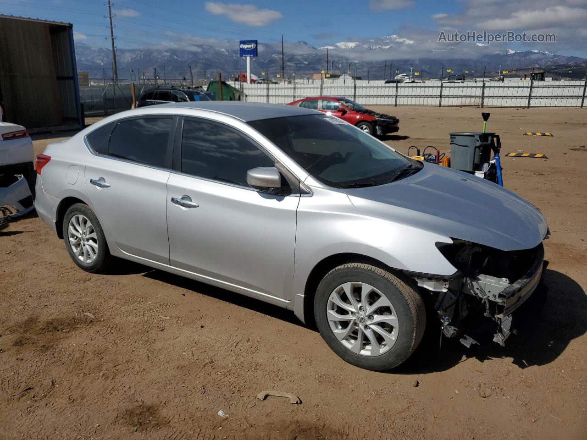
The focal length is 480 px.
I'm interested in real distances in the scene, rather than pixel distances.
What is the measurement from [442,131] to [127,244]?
17.5 metres

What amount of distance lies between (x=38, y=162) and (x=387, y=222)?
3871 mm

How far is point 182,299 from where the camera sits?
4.37 meters

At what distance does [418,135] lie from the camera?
733 inches

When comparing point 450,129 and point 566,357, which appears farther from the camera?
point 450,129

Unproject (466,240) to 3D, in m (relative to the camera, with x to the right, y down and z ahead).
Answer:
(1.05, 0.13, 2.94)

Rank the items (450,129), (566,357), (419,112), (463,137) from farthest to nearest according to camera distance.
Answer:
1. (419,112)
2. (450,129)
3. (463,137)
4. (566,357)

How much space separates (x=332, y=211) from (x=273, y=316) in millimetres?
1286

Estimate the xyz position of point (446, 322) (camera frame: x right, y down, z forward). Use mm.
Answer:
(953, 639, 2988)

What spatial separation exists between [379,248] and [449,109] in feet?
108

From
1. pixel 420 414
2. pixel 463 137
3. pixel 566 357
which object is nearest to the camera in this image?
pixel 420 414

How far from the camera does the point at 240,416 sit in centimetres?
282

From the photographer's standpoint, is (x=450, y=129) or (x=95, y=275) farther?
(x=450, y=129)

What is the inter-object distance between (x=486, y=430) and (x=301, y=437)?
105 cm

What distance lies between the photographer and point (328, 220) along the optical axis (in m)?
3.21

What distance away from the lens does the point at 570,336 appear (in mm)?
3674

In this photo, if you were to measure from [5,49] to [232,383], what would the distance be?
20480mm

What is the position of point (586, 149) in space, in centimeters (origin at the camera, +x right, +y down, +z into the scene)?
(848, -204, 1391)

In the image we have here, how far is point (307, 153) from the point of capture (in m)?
3.72

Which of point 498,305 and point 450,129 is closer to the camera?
point 498,305

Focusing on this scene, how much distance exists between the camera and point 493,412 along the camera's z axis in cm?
285

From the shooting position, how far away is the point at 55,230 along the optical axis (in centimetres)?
508

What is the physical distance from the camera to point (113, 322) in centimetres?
393
